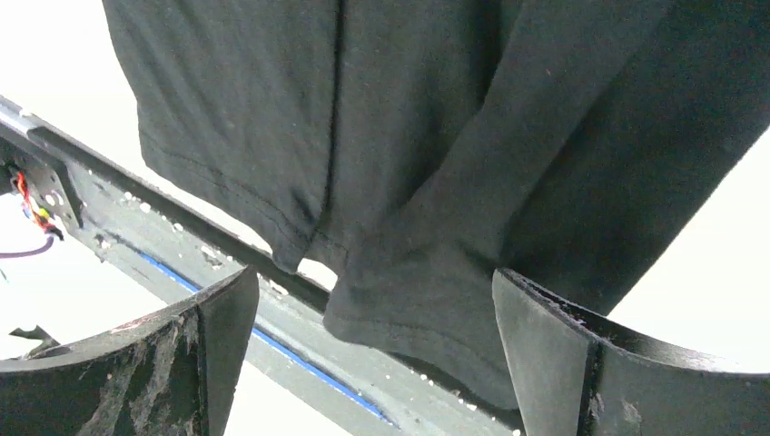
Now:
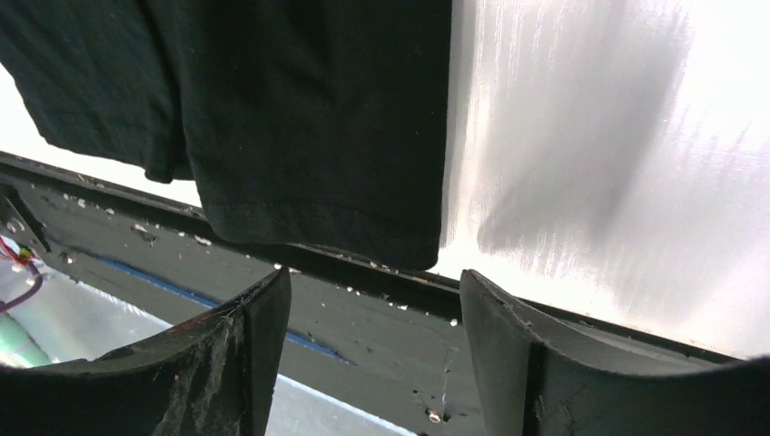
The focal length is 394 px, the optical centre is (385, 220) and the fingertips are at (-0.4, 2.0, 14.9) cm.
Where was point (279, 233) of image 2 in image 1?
[388, 344]
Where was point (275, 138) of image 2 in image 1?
[423, 278]
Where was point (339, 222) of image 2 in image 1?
[447, 349]
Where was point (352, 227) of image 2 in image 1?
[459, 357]
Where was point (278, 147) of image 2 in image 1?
[422, 285]
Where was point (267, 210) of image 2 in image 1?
[388, 328]
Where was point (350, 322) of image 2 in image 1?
[409, 397]
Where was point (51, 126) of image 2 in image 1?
[163, 162]
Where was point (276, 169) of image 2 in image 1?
[412, 298]
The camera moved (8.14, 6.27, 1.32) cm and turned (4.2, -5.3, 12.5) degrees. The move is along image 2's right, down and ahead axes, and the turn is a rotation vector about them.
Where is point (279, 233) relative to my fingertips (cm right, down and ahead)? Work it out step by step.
In image 1: (388, 344)
Lens distortion: small
Corrected for the turn = (388, 344) rotated by (-4.2, 5.3, -12.5) degrees = (456, 370)
Disparity in x = 456 - 279 = 177 px
Pixels from centre = 456 - 385 = 71 px
Depth = (focal length · move right - pixels from centre · move ahead) / disparity = (394 · 8.14 - 71 · 1.32) / 177 = (3207.16 - 93.72) / 177 = 3113.44 / 177 = 17.6 cm
Right of the camera = (x - centre x) · depth / focal length = (279 - 385) · 17.6 / 394 = -4.7 cm
Down from the camera = (y - centre y) · depth / focal length = (233 - 220) · 17.6 / 394 = 0.6 cm
From the fingertips = (right, down, depth) - fingertips = (-4.7, 0.6, 17.6) - (-0.4, 2.0, 14.9) = (-4.3, -1.4, 2.7) cm
If I closed now, would that point be between the fingertips? no
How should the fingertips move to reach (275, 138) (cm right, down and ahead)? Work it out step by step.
In image 1: (423, 278)
Lens distortion: small
Corrected for the turn = (423, 278) rotated by (-4.2, 5.3, -12.5) degrees = (476, 295)
Disparity in x = 476 - 275 = 201 px
Pixels from centre = 476 - 385 = 91 px
Depth = (focal length · move right - pixels from centre · move ahead) / disparity = (394 · 8.14 - 91 · 1.32) / 201 = (3207.16 - 120.12) / 201 = 3087.04 / 201 = 15.4 cm
Right of the camera = (x - centre x) · depth / focal length = (275 - 385) · 15.4 / 394 = -4.3 cm
Down from the camera = (y - centre y) · depth / focal length = (138 - 220) · 15.4 / 394 = -3.2 cm
From the fingertips = (right, down, depth) - fingertips = (-4.3, -3.2, 15.4) - (-0.4, 2.0, 14.9) = (-3.9, -5.2, 0.5) cm
If I closed now, would that point be between the fingertips? no
